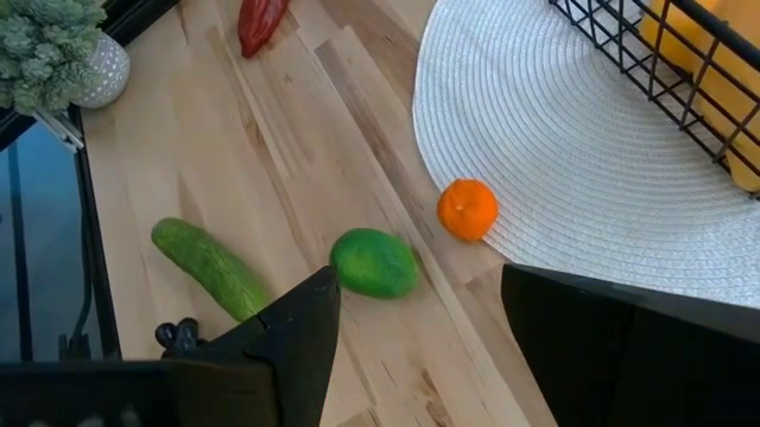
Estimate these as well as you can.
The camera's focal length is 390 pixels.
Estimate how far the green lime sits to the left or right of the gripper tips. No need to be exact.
19 mm left

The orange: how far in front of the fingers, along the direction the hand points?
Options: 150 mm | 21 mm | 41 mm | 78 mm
150 mm

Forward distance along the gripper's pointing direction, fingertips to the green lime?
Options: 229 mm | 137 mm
137 mm

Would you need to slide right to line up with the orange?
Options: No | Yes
Yes

